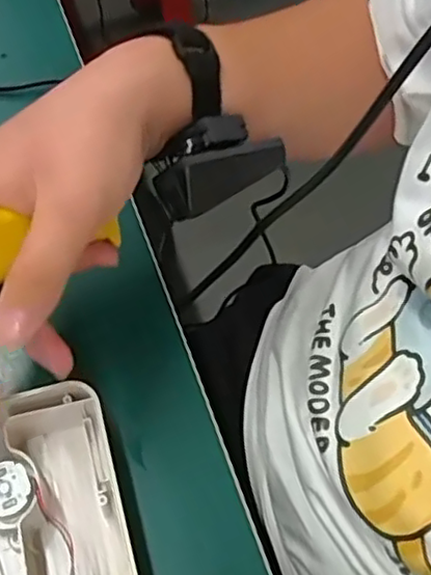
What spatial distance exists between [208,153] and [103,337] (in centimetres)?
13.3

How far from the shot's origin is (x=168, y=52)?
32.6 cm

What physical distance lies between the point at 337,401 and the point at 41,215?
0.220 meters

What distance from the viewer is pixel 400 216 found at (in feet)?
1.158

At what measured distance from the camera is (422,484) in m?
0.345

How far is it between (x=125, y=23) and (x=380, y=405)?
154.0 cm

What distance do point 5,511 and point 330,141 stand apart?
1.000 ft

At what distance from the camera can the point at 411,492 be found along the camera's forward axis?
0.348 m

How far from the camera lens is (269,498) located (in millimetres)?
444

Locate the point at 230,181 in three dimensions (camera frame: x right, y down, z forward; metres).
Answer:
(0.006, -0.055, 0.339)

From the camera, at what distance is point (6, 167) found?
0.278 m

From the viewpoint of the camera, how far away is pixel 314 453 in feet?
1.324

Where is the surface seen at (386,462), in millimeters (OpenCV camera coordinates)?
(88, 91, 362)

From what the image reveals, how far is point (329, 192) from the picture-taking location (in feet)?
1.932

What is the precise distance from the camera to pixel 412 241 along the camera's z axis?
34.1 cm

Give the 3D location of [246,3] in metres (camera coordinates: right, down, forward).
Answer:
(0.079, -0.760, 1.757)

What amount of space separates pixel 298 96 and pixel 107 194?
0.194 meters
